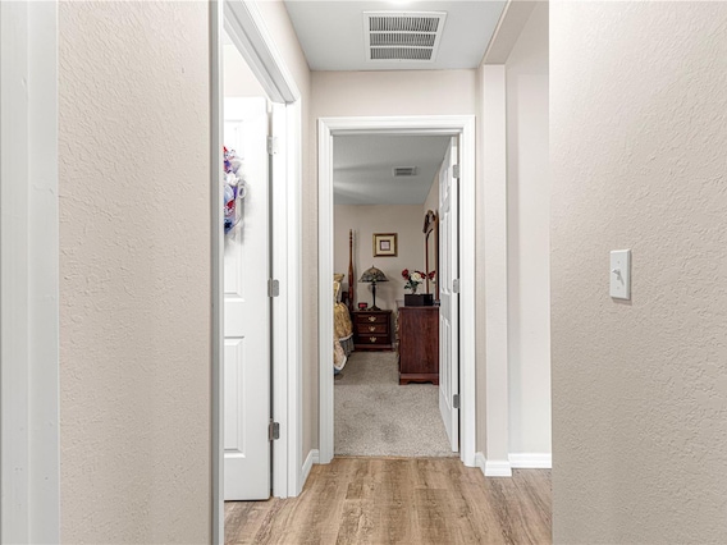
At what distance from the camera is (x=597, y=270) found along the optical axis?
1.07 metres

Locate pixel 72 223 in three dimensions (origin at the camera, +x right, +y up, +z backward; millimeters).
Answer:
(-433, 73, -692)

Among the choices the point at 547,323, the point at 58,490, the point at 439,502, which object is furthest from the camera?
the point at 547,323

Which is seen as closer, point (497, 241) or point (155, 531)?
point (155, 531)

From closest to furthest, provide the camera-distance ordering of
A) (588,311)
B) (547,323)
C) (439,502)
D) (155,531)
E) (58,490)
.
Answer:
(58,490) < (155,531) < (588,311) < (439,502) < (547,323)

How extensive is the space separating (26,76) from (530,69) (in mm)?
2569

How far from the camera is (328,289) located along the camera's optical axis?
8.81 ft

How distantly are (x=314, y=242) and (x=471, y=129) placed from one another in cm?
113

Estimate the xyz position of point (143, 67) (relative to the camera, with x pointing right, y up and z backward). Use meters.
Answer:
(-0.43, 0.40, -0.90)

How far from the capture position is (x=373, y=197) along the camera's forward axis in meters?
6.79

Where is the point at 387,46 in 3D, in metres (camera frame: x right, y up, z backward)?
(0.13, 1.21, -2.42)

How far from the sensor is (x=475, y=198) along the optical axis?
2.61 metres

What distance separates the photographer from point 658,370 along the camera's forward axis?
0.81 metres

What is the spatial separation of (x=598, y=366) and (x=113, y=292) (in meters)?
1.04

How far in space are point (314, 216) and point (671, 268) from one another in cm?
208

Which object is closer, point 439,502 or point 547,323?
point 439,502

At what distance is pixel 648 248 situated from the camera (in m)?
0.85

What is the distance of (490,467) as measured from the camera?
8.05ft

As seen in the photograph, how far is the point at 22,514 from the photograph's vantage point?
57 cm

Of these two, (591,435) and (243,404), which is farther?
(243,404)

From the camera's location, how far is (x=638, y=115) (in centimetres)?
88

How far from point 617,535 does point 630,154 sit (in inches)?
32.6

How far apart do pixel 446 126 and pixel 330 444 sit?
2003mm
